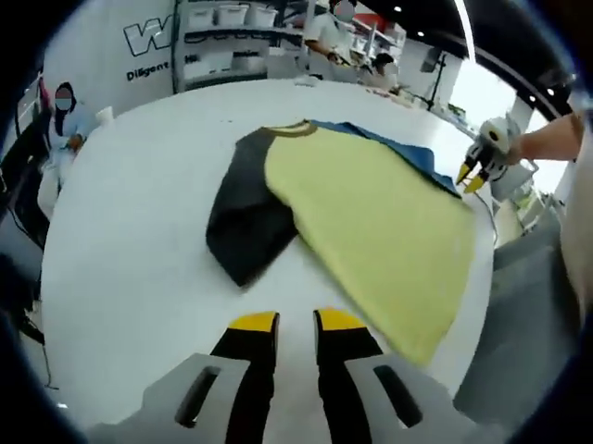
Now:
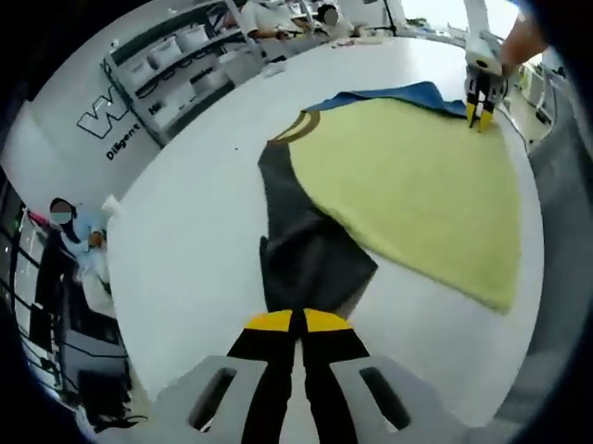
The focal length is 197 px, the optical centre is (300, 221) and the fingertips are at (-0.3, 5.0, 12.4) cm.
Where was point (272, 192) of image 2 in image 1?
[238, 164]
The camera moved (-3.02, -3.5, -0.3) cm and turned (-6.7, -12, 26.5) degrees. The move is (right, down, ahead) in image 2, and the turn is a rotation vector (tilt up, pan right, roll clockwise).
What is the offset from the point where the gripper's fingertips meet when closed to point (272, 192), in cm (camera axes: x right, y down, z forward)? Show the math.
In image 1: (238, 164)
Lens distortion: small
Without the rotation = (238, 164) rotated by (6.7, 12, -26.5) degrees = (255, 167)
Shift in y = 167 - 192 = -25 px
Pixels from centre = 167 - 221 = -54 px
Depth = (focal length × move down - pixels from centre × move ahead) / shift = (197 × (-3.5) - (-54) × (-0.3)) / (-25) = (-689.5 - 16.2) / (-25) = -705.7 / (-25) = 28.2 cm
Right of the camera = (x - centre x) × depth / focal length = (272 - 300) × 28.2 / 197 = -4.0 cm
Down from the camera = (y - centre y) × depth / focal length = (192 - 221) × 28.2 / 197 = -4.2 cm
Offset = (right, down, depth) - fingertips = (-4.0, -4.2, 28.2) - (-0.3, 5.0, 12.4) = (-3.7, -9.2, 15.8) cm
Between the fingers? no
